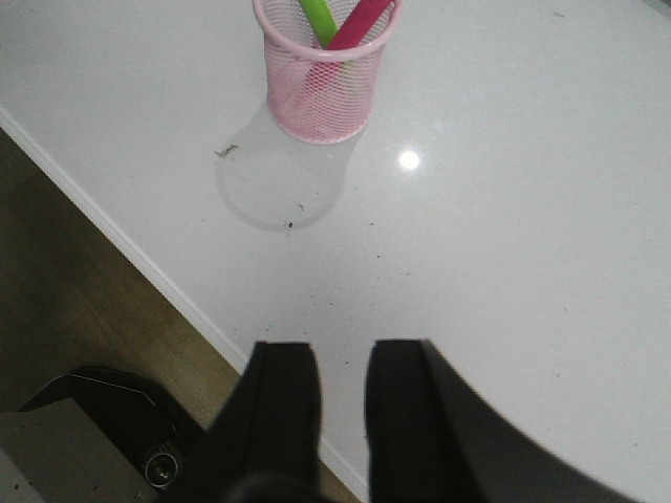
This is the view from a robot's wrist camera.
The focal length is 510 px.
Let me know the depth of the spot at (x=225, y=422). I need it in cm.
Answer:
about 8.8 cm
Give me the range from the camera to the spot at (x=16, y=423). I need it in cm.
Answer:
about 80.4 cm
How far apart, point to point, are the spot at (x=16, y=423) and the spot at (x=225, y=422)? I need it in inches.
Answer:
about 35.2 in
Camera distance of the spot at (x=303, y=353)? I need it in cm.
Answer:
about 10.8 cm
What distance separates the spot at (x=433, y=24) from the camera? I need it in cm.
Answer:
about 43.5 cm
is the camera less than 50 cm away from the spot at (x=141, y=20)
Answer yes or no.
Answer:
yes
